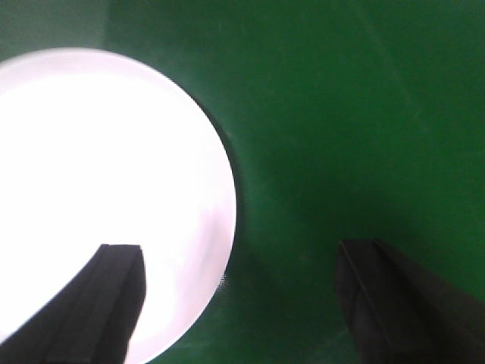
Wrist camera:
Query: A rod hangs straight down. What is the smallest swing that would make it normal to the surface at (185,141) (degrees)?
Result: 12°
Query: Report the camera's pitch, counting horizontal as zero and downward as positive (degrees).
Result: 89°
